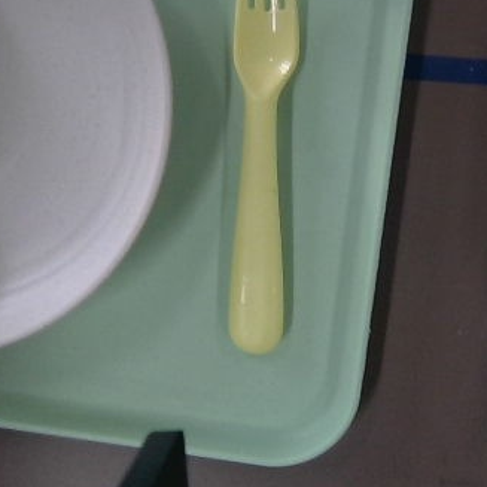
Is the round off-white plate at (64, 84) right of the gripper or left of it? left
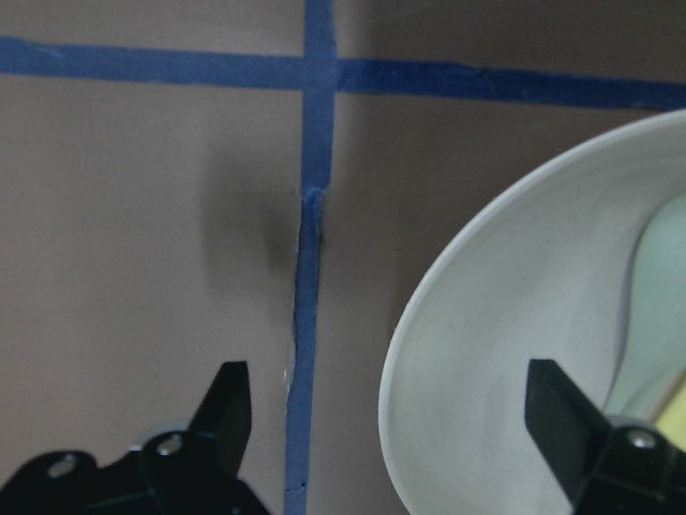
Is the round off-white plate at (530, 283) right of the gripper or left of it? right
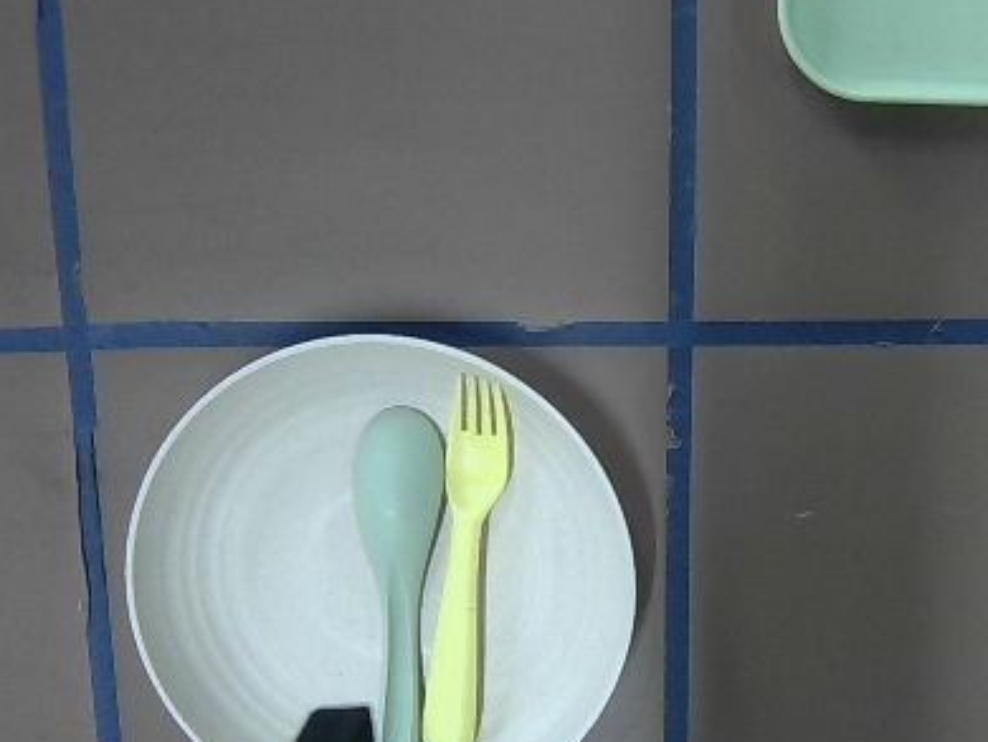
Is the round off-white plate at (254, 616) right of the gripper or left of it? left
